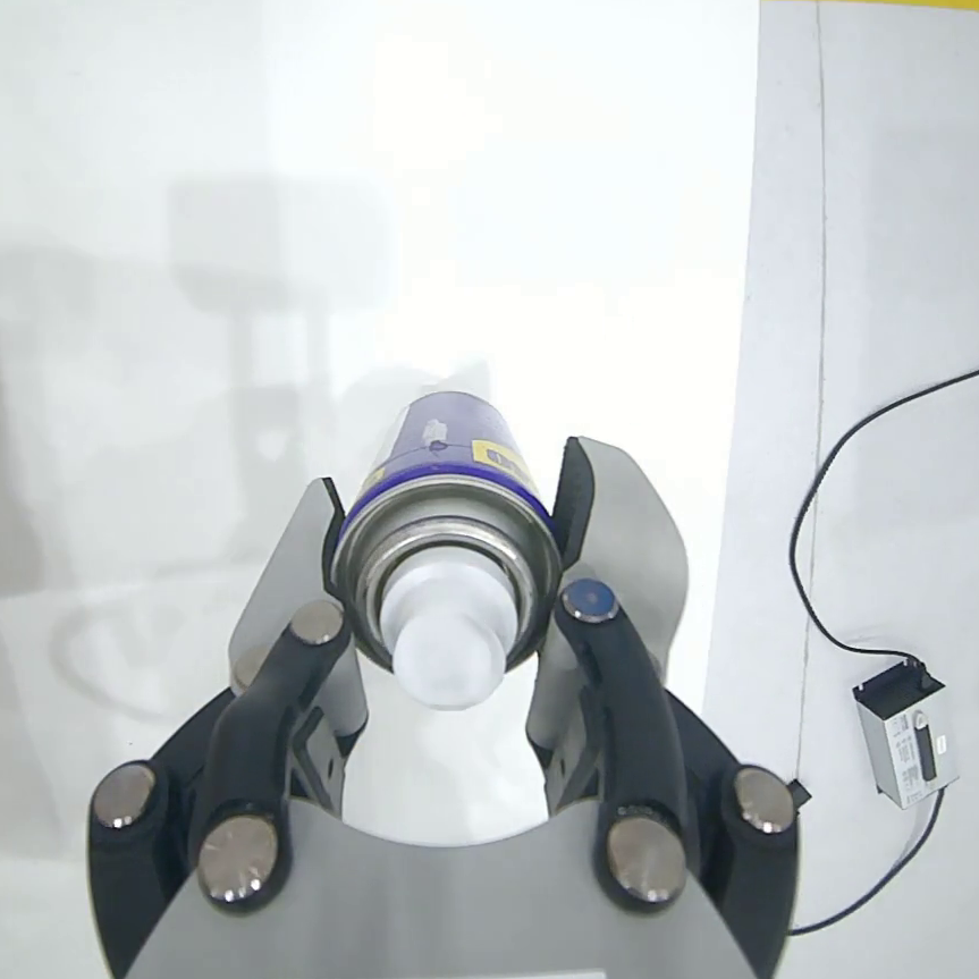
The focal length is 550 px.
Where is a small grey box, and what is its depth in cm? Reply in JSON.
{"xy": [901, 729], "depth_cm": 90.5}
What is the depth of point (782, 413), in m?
0.83
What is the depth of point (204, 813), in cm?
6.2
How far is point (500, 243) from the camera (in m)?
0.19
